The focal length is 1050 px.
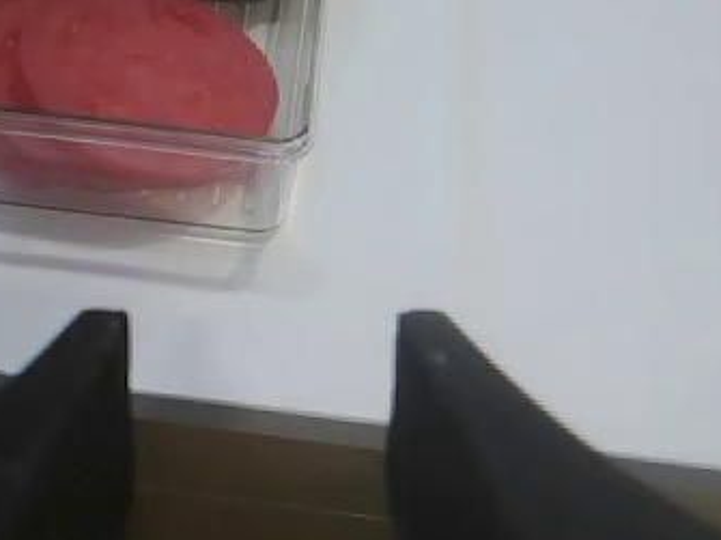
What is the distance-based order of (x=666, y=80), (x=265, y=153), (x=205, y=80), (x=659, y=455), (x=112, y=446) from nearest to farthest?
(x=112, y=446), (x=265, y=153), (x=659, y=455), (x=205, y=80), (x=666, y=80)

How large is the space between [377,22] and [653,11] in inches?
4.15

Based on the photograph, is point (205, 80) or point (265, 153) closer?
point (265, 153)

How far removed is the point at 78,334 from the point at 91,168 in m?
0.20

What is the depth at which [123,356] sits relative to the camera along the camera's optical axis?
112mm

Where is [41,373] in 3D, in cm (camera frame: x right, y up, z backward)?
(-3.0, -1.0, -9.8)

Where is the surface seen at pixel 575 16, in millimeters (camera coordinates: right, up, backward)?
(81, 95, -396)

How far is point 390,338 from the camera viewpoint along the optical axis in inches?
12.27

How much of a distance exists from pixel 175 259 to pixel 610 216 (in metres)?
0.14

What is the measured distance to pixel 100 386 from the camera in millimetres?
98

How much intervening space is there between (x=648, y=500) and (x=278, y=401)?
0.718 ft

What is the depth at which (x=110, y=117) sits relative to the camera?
0.994 ft

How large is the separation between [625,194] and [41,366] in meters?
0.28

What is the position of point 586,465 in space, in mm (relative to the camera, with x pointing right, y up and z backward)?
(18, -15, -86)

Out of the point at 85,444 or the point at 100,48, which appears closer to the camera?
the point at 85,444

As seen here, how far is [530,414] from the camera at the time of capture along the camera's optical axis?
0.315 feet

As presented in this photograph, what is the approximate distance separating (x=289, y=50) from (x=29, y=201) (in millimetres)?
108

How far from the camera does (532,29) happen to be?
1.277 feet

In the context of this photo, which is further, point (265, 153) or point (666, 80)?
point (666, 80)

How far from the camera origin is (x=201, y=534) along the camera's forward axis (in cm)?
108.2

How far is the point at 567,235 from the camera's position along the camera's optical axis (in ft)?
1.11

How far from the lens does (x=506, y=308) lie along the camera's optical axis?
1.058 ft

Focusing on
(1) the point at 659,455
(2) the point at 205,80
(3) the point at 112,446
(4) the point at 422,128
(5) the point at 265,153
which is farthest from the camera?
(4) the point at 422,128
